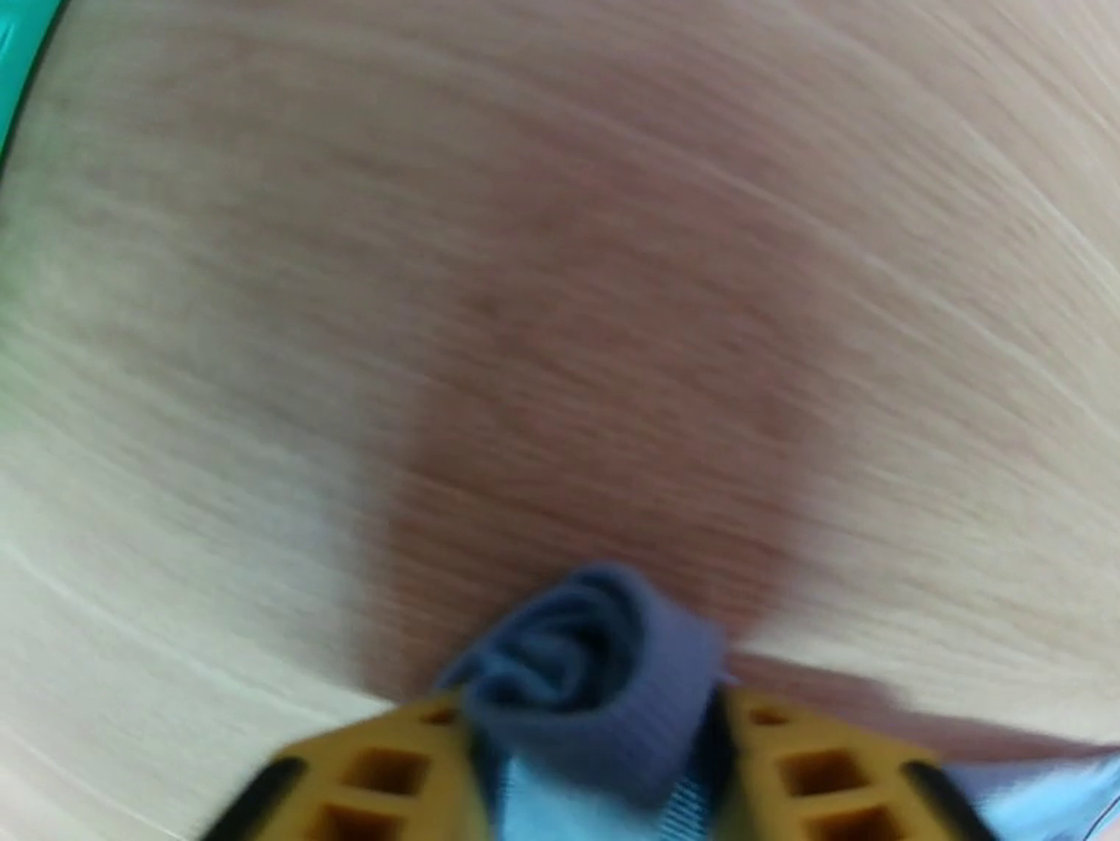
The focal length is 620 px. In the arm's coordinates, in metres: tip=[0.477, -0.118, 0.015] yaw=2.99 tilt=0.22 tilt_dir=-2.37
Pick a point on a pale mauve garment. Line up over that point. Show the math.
Pale mauve garment: at (443, 276)
Where the gripper would land: (610, 710)
Error right in the picture ≈ -0.020 m
Error up in the picture ≈ 0.067 m
Picture right, in the arm's axes = (cos(yaw), sin(yaw)) = (cos(2.99), sin(2.99)) = (-0.989, 0.151)
Picture up, in the arm's axes = (-sin(yaw), cos(yaw)) = (-0.151, -0.989)
Move = error right × picture right + error up × picture up = -0.020 × (-0.989, 0.151) + 0.067 × (-0.151, -0.989) = (0.010, -0.069) m
Target = tip + move = (0.477, -0.118) + (0.010, -0.069) = (0.487, -0.187) m
Distance to move = √(0.010² + (-0.069)²) = 0.070 m
Lined up to begin with (within 0.02 m)? 0.070 ≥ 0.02, so no
